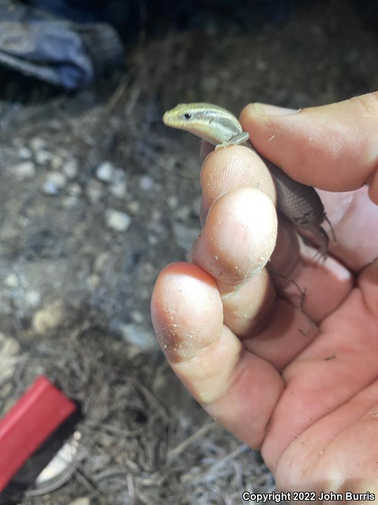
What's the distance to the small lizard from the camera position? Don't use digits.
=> one hundred fifty-nine millimetres
